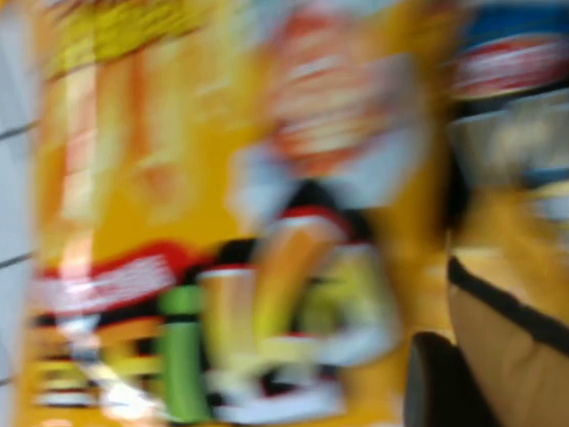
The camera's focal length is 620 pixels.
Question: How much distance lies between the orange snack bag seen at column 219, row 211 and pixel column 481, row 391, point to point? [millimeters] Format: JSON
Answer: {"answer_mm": 111}

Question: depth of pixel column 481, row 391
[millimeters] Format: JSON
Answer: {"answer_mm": 92}

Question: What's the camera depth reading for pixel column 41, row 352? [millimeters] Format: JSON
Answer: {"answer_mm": 208}

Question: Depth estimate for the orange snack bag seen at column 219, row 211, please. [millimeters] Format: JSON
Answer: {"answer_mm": 189}

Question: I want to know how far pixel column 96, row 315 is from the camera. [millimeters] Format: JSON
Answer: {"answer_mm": 198}

